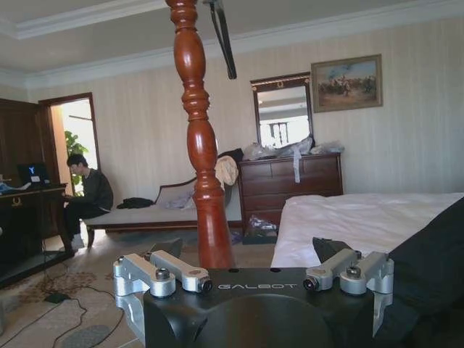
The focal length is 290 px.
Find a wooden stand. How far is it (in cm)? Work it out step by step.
Pixel: (214, 249)
Opposite edges: (187, 135), (213, 131)
Apparent size = sqrt((213 - 187)^2 + (135 - 131)^2) = 26 px
Physical size ≈ 6.8 cm
Depth = focal length * physical size / apparent size = 290 * 6.8 / 26 = 75.8 cm
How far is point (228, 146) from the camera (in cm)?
388.7
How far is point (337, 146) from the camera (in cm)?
317.6
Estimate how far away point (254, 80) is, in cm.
366.8
